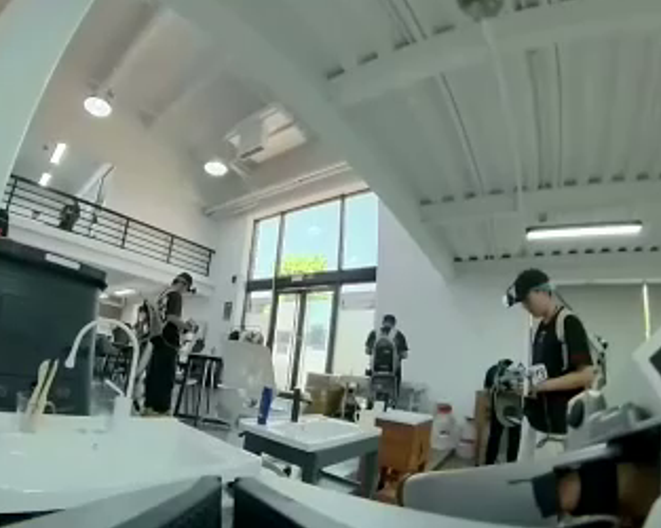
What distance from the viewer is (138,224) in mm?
5727

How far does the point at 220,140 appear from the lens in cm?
642.1

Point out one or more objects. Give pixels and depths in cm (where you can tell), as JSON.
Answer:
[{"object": "white sink table", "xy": [81, 463], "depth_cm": 45.2}, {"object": "small cup", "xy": [41, 404], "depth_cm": 54.4}, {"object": "person", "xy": [543, 349]}]

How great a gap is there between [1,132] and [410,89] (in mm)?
2261

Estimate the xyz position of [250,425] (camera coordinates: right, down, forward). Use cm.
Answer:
(-33.1, 72.5, 128.1)

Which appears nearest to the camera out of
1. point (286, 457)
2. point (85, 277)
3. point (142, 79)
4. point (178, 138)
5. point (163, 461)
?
point (163, 461)

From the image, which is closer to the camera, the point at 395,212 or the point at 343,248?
the point at 395,212

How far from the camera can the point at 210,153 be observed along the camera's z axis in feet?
21.797

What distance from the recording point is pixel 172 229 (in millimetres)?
6366

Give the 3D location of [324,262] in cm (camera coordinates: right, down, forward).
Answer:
(-12.0, -2.4, 648.2)

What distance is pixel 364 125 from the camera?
2466 millimetres

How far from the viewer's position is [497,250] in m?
4.675

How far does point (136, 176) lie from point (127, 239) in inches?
52.81

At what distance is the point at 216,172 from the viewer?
21.216 ft

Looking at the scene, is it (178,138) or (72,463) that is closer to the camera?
(72,463)

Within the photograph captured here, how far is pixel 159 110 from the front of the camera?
5.526 meters

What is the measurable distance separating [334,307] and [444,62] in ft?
15.720

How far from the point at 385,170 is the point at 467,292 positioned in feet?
9.658
